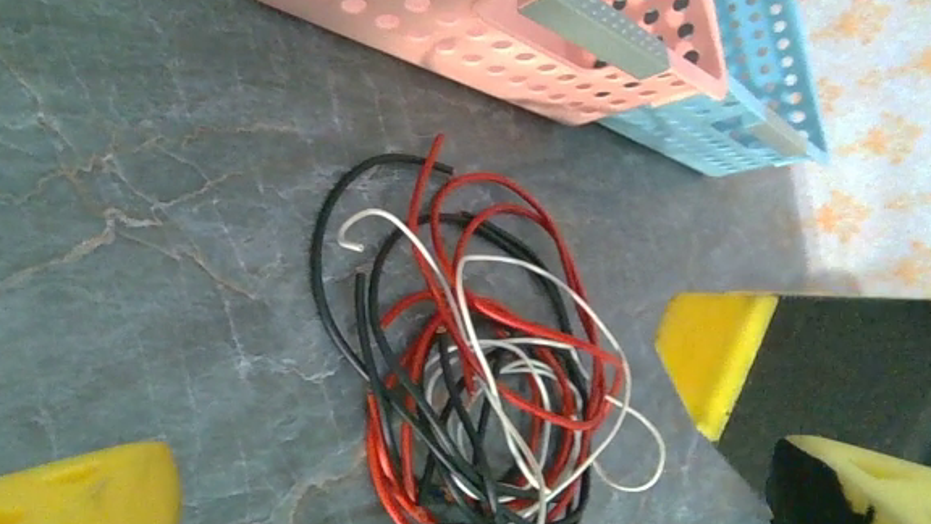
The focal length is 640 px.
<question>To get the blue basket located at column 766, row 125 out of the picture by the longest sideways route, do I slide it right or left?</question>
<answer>left</answer>
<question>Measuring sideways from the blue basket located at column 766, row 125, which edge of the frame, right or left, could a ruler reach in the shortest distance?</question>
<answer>right</answer>
